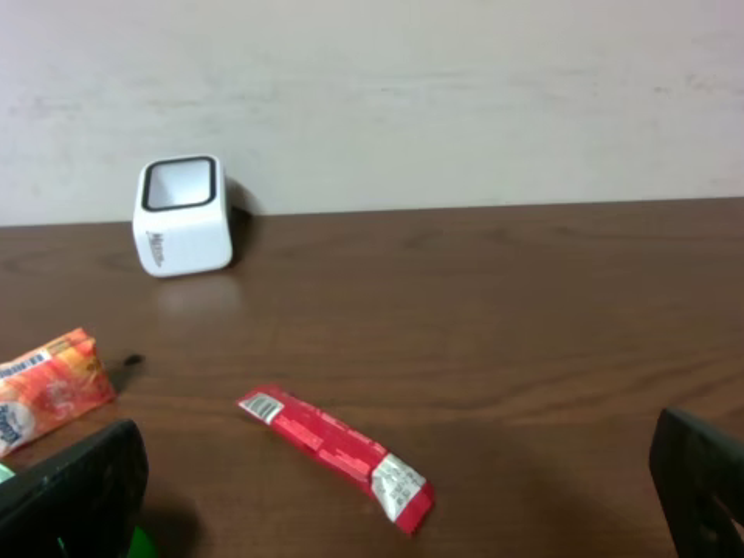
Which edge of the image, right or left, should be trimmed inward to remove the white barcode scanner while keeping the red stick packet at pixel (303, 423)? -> left
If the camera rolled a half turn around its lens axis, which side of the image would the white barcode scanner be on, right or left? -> right
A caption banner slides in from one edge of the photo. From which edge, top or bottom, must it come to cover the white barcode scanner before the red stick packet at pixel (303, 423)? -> top
